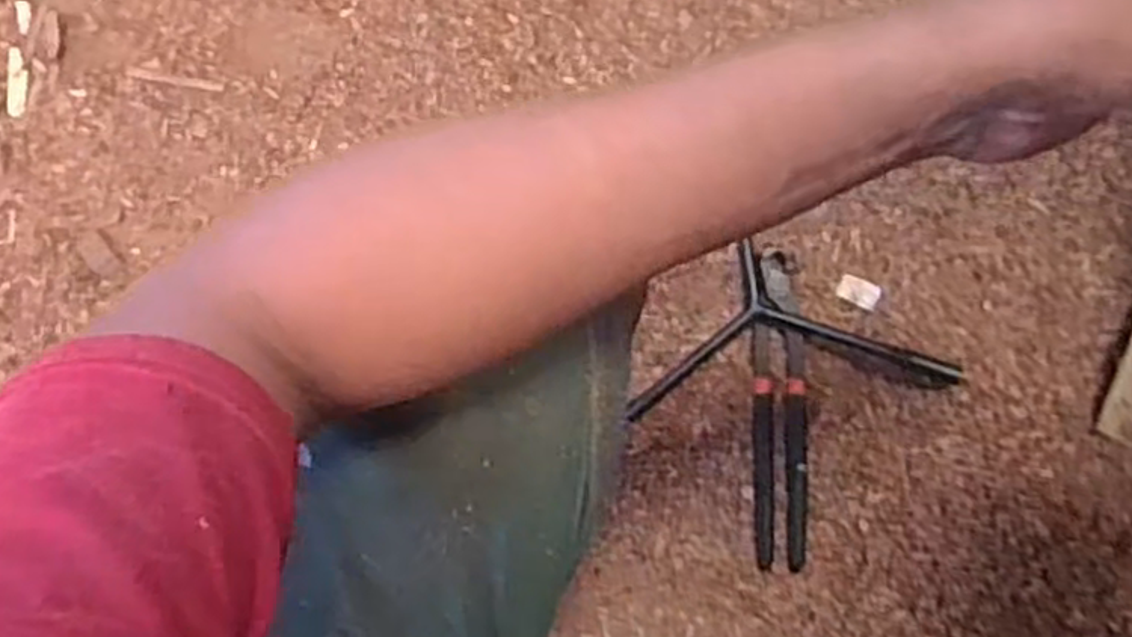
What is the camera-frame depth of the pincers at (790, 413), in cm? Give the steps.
Opposite edges: (769, 251), (769, 571)
True size across the line of sight ≈ 22.7 cm
Apparent size = 571 − 251 = 320 px
Focal length ≈ 1020 px
Distance = focal length × true size / apparent size = 1020 × 22.7 / 320 = 72.4 cm
